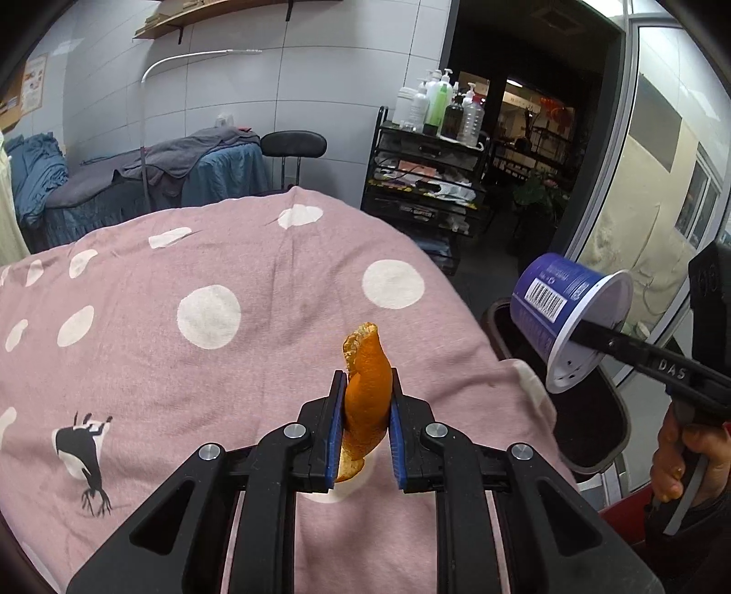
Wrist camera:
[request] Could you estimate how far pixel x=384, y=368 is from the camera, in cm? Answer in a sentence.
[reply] Pixel x=384, y=368 is at a depth of 9.3 cm.
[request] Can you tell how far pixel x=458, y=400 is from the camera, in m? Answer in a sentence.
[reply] The range from the camera to pixel x=458, y=400 is 0.188 m.
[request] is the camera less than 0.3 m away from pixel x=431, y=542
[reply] yes
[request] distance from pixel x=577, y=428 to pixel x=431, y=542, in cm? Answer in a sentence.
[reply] As the crow flies, pixel x=577, y=428 to pixel x=431, y=542 is 43.1 cm.
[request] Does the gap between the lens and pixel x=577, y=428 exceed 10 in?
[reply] yes
